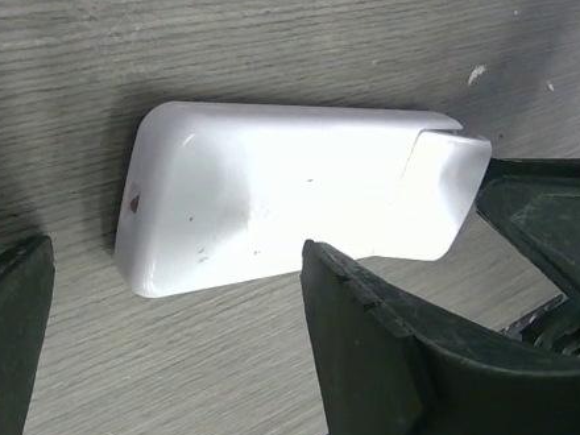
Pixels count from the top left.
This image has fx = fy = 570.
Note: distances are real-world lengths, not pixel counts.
Any idea how far the spot at pixel 344,426 is from the spot at pixel 139,202? A rough figure will do. Don't use digits.
seven centimetres
The spot at pixel 259,326: how much farther than the spot at pixel 541,367? A rough figure will do. Don't use digits.
fifteen centimetres
Which is further off, the spot at pixel 139,202 or the spot at pixel 344,426?
the spot at pixel 139,202
The spot at pixel 381,380 and the spot at pixel 222,27: which one is nearer to the camera?
the spot at pixel 381,380
I need the actual distance from the spot at pixel 222,27 to the spot at pixel 381,380, not the on-screen one. A rough figure will do. Don't use digits.
ten centimetres
